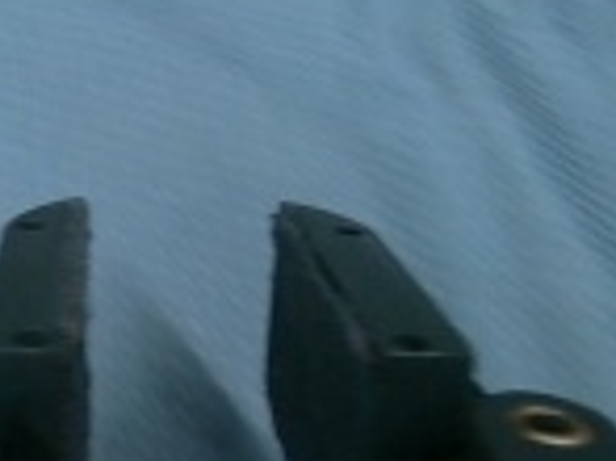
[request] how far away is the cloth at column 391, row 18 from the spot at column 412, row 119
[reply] approximately 2.2 cm
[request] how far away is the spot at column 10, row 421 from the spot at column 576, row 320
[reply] approximately 9.0 cm
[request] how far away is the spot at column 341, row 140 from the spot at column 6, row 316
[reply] approximately 8.3 cm
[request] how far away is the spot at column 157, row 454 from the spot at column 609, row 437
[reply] approximately 6.1 cm
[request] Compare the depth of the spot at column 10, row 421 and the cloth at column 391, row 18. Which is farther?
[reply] the cloth at column 391, row 18
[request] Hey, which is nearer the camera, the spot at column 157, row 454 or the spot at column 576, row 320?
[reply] the spot at column 157, row 454
